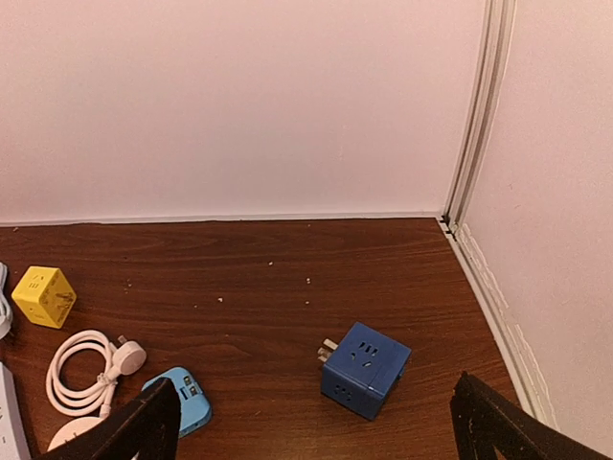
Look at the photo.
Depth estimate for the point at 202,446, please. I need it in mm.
240 millimetres
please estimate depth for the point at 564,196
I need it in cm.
28.2 centimetres
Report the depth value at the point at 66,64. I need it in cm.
35.3 centimetres
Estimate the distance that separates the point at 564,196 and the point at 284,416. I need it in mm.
370 millimetres
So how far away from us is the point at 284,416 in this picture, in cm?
26.9 centimetres
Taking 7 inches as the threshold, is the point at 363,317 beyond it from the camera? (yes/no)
yes
